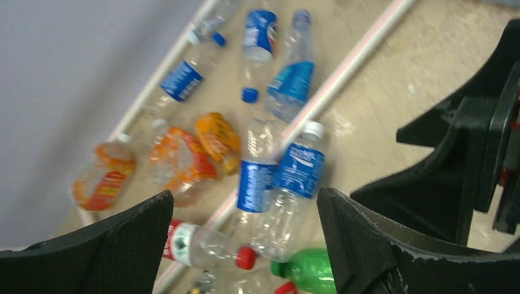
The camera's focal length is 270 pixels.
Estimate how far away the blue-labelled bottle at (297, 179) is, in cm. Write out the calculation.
Actual span ~ 21.4 cm
Edges: (271, 259), (316, 123)
Span in the image = sqrt((316 - 271)**2 + (259 - 123)**2) = 143 px
Distance from the camera = focal length * actual span / span in the image = 270 * 21.4 / 143 = 40.4 cm
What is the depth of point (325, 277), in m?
0.34
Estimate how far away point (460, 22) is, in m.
0.38
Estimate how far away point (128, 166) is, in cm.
61.5
